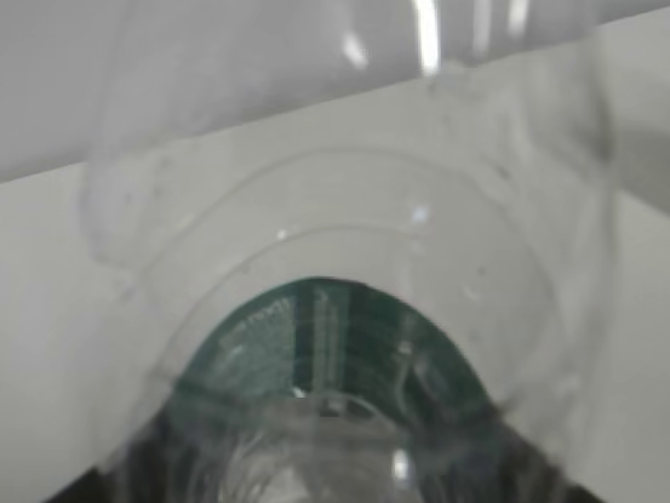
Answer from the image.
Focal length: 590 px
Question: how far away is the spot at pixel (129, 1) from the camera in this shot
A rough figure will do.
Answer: ~26 cm

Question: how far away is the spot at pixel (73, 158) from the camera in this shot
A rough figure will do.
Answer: ~29 cm

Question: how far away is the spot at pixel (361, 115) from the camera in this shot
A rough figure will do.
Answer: ~34 cm

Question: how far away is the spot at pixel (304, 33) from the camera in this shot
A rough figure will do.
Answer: ~33 cm

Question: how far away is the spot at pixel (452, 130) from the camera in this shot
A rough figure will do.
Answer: ~33 cm

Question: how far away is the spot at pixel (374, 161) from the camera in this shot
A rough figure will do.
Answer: ~30 cm

